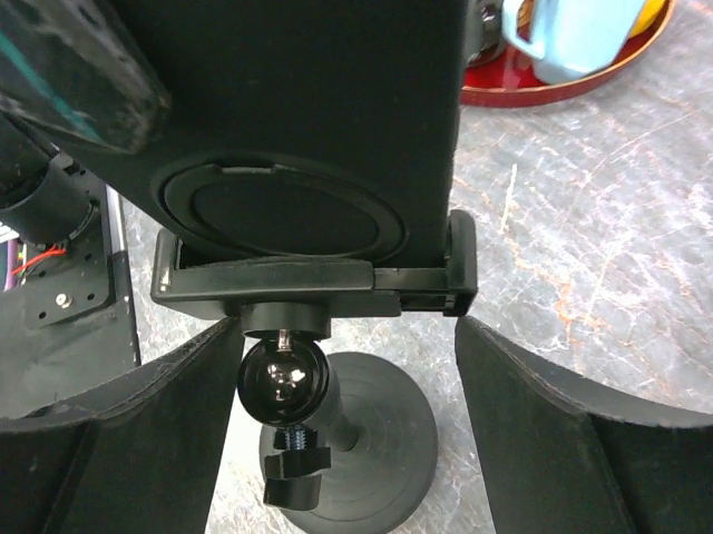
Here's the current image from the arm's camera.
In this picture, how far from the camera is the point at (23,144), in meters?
0.291 m.

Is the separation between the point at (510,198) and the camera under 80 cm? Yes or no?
yes

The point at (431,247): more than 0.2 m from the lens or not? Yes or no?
no

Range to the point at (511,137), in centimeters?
I'd say 37.6 cm.

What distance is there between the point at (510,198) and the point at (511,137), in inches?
Around 2.6 in, point to point.

